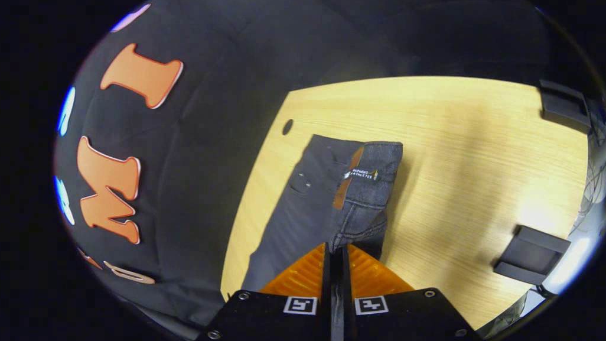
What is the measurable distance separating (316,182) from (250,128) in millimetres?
398

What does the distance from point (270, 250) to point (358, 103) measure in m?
0.421

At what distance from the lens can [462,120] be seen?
16.8 centimetres

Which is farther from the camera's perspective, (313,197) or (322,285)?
(313,197)

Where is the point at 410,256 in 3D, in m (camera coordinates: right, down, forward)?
(0.121, 0.118, 0.176)

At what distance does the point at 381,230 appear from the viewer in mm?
145

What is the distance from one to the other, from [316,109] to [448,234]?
422 mm

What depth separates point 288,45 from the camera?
536 millimetres

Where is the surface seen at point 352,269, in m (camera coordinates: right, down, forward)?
(0.027, 0.069, 0.098)

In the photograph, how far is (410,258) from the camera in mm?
175

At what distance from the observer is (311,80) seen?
0.642m

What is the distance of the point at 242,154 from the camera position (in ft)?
2.113

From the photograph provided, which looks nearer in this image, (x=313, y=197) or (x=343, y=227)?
(x=343, y=227)

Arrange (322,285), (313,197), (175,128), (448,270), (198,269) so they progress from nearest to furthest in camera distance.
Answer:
(322,285) < (448,270) < (313,197) < (175,128) < (198,269)

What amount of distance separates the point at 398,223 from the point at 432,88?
0.764 ft

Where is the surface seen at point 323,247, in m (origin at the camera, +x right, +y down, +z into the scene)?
(0.014, 0.066, 0.133)

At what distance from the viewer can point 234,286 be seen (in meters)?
0.599

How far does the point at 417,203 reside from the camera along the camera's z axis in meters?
0.194

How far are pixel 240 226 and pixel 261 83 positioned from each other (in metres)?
0.576

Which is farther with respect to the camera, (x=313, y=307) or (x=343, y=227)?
(x=343, y=227)

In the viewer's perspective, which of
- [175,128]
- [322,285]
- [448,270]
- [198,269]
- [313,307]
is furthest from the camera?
[198,269]

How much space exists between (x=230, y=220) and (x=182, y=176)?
0.279 m

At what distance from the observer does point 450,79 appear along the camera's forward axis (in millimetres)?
190
